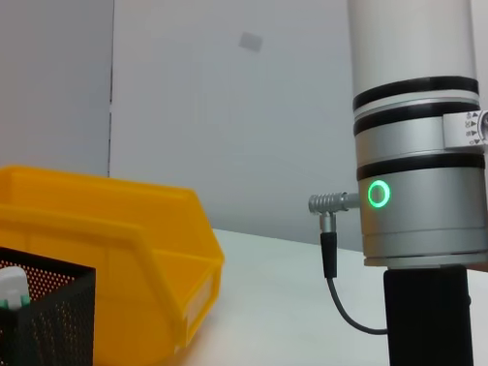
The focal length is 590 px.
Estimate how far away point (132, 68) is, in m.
0.860
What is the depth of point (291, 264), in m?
0.727
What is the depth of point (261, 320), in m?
0.562
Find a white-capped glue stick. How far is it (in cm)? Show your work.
Location: (13, 285)
Edge pixels: (7, 267), (14, 309)
Span in the image = √((14 - 7)² + (309 - 267)²) = 43 px
True span ≈ 2.1 cm
Depth = focal length × true span / span in the image = 590 × 2.1 / 43 = 28.8 cm
